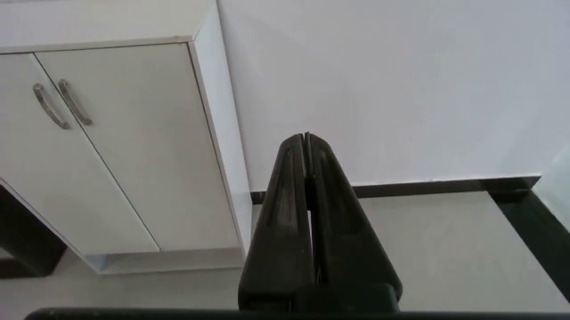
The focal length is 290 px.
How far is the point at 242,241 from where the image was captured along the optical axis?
3.139ft

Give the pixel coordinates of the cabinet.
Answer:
(134, 152)
